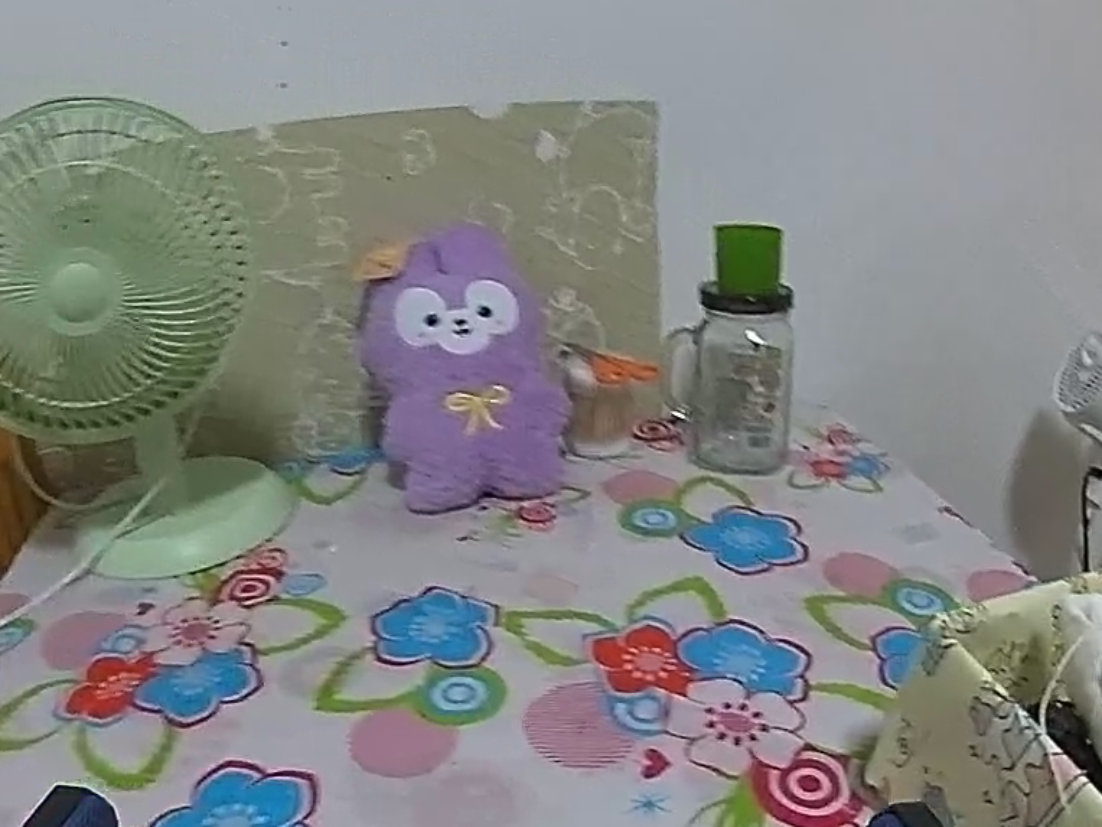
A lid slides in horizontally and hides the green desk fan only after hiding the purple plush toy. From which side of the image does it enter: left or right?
right
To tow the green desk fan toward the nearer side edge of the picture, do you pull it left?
yes
